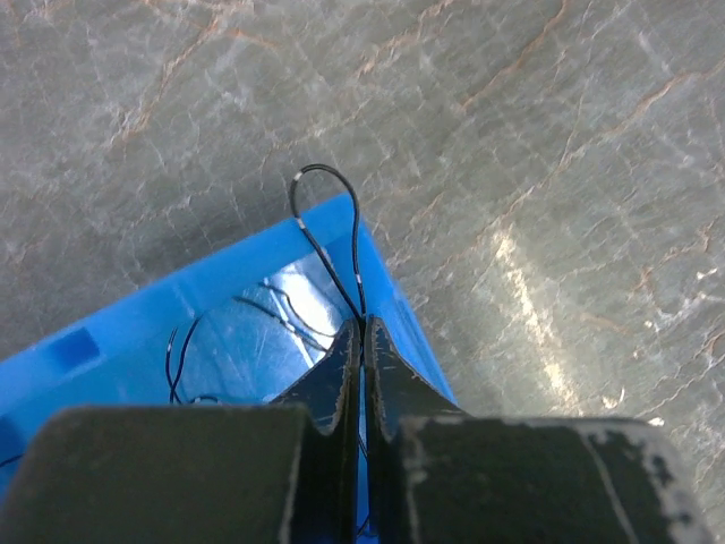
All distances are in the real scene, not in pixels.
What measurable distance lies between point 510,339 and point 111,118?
208 millimetres

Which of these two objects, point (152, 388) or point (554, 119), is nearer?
point (554, 119)

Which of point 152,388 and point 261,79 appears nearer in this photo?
point 261,79

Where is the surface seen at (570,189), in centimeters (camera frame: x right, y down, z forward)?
(9.0, -3.7, 19.7)

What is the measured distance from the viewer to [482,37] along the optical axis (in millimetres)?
187

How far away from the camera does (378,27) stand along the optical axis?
7.38 inches

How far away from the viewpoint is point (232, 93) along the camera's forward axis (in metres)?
0.193

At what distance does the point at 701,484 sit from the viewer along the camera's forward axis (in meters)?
0.221

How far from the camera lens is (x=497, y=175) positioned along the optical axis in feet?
0.647

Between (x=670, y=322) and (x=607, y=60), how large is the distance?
12.2 centimetres

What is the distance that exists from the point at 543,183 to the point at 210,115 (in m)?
0.151

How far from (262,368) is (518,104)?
16.7 cm

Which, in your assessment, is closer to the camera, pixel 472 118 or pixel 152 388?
pixel 472 118

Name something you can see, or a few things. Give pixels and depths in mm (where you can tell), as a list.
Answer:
- thin black cable (329, 221)
- glossy blue bin (113, 340): 97 mm

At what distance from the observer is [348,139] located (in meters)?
0.196

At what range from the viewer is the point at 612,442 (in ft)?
0.108

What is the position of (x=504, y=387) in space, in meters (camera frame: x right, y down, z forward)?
(0.065, 0.055, 0.215)

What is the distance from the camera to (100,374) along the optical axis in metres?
0.215
